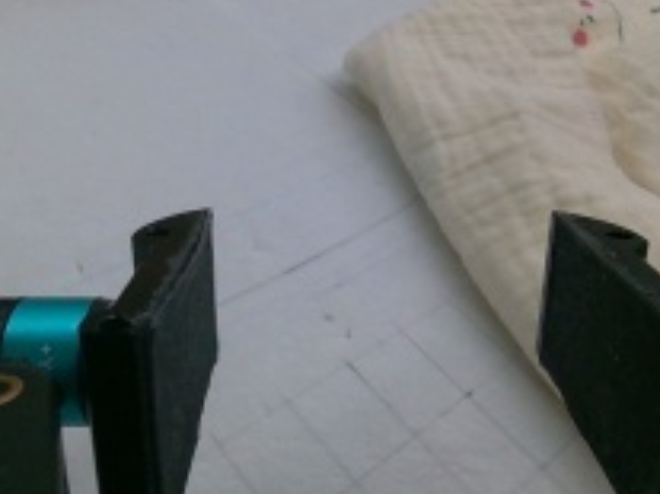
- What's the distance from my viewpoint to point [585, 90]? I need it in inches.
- approx. 9.4 inches
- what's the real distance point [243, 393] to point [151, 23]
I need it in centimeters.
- approx. 17.5 centimeters
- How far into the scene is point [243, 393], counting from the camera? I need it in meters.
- approx. 0.162 meters
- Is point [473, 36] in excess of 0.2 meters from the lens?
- yep
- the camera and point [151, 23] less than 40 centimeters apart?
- yep
